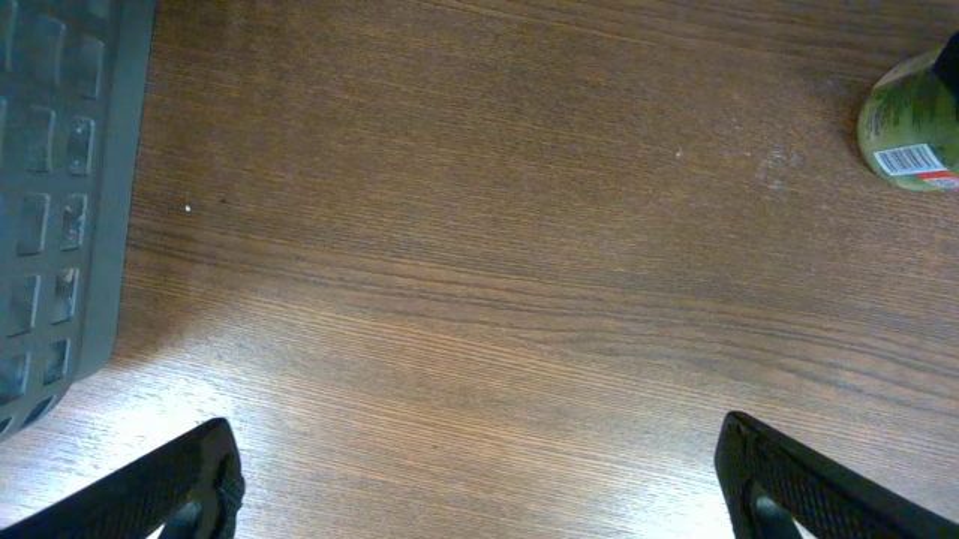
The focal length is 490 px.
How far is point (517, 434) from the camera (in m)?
0.285
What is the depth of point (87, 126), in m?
0.231
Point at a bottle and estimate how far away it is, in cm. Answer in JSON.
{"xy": [914, 126], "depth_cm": 20.9}
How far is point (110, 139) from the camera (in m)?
0.250
